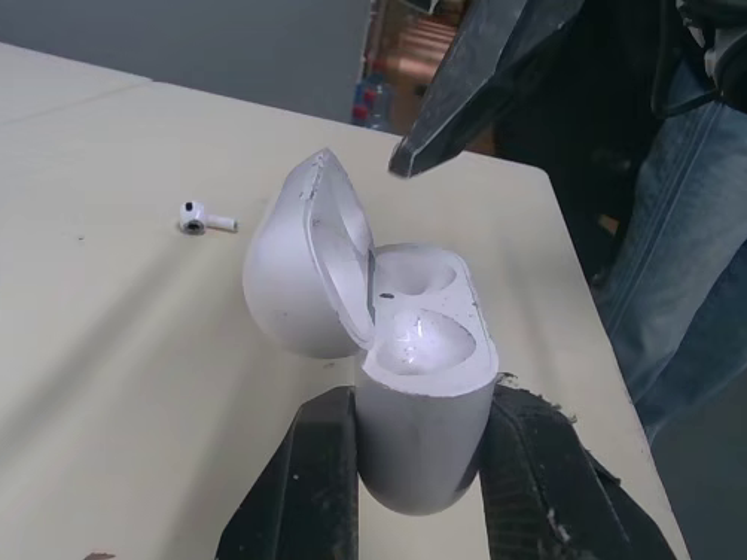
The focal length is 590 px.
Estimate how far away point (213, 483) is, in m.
0.171
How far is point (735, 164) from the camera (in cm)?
68.3
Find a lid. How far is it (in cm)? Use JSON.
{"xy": [308, 261], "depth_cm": 8.0}
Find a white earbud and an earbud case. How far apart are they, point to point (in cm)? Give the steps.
White earbud: pixel (194, 219), depth ≈ 30.1 cm
Earbud case: pixel (332, 297), depth ≈ 8.3 cm
Gap across the image ≈ 10.6 cm
Depth gap = 30.1 - 8.3 = 21.8 cm
Total distance = √(gap across the image² + depth gap²) = √(10.6² + 21.8²) = 24.2 cm
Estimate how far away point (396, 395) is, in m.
0.076
